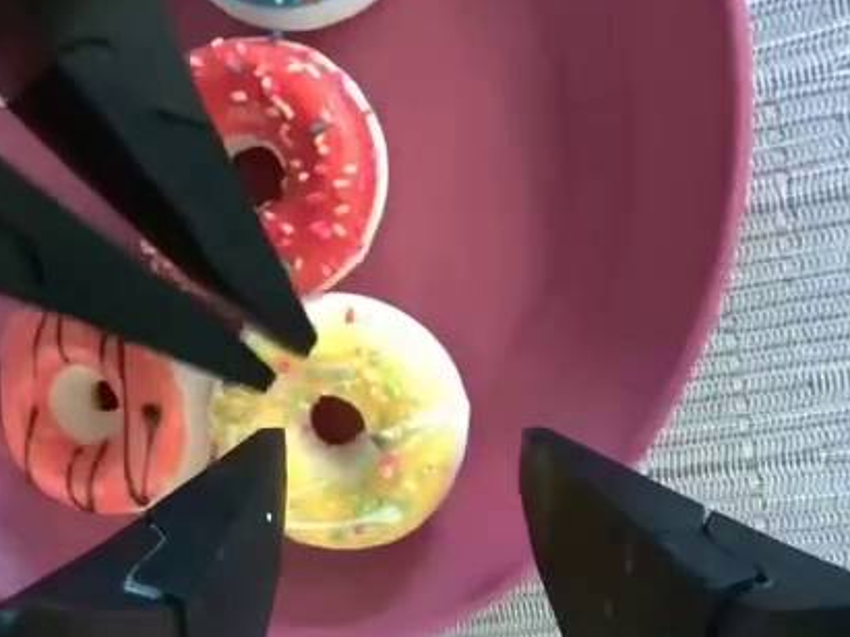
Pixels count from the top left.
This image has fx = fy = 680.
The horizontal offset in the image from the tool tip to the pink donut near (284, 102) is 2 cm to the left.
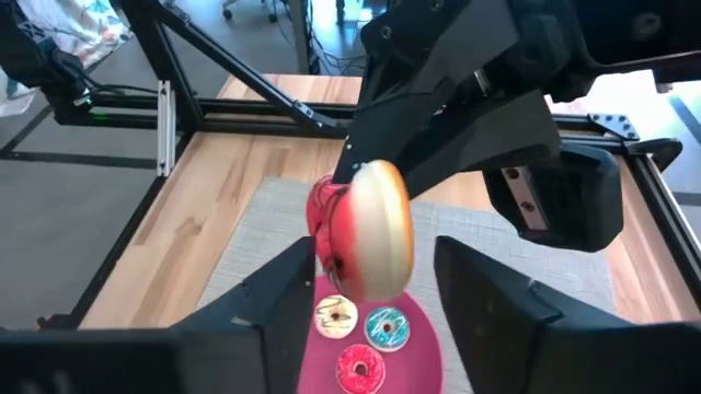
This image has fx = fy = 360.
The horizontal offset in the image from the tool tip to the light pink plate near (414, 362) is 6 cm to the right.
